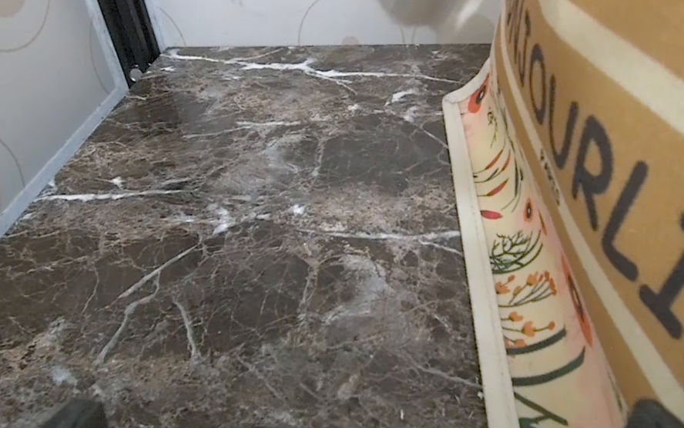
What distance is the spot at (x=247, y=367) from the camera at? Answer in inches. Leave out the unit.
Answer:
9.4
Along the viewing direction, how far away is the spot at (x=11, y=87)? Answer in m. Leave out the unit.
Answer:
0.389
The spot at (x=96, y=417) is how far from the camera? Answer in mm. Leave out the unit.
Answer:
98
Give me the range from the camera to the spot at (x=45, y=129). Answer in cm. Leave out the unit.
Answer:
42.6
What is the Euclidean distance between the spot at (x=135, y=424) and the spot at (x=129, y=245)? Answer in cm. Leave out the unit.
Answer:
10.2
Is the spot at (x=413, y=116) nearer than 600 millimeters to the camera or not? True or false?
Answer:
true
